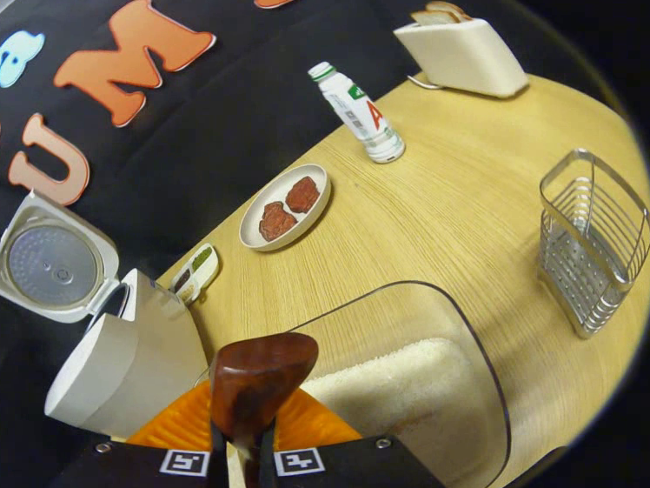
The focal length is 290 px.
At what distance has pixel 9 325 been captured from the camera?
1.558 ft

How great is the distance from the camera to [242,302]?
43.2 cm

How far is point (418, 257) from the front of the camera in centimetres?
29.2

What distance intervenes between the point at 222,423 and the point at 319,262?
313 mm

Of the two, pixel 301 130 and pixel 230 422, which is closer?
pixel 230 422

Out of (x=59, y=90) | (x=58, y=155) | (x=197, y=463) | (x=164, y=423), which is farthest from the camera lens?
(x=58, y=155)

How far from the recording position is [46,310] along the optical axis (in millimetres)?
333

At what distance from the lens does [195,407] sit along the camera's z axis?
0.091 metres

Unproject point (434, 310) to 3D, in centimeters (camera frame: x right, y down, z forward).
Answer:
(10.2, 6.4, 23.4)

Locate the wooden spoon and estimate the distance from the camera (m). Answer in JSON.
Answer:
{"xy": [256, 386], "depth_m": 0.072}

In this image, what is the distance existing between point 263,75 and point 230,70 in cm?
8.2

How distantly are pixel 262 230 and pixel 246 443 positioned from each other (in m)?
0.473

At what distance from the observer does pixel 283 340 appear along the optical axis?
8.6 centimetres

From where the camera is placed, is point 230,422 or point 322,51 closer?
point 230,422

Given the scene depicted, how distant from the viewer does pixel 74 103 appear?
1.375 feet

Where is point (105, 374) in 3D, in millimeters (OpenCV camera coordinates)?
(-213, 157, 191)

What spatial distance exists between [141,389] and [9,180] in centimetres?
92.5

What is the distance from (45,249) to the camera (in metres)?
0.309
